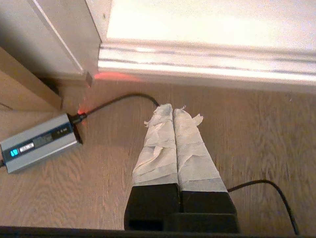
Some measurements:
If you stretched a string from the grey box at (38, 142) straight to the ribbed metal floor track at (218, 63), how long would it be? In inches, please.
Around 23.6 in, point to point.

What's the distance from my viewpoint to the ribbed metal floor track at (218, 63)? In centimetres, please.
I'd estimate 66.7 cm.

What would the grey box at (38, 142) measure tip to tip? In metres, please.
It's about 0.227 m long.

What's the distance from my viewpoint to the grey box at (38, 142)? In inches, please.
Roughly 25.0 in from the viewpoint.

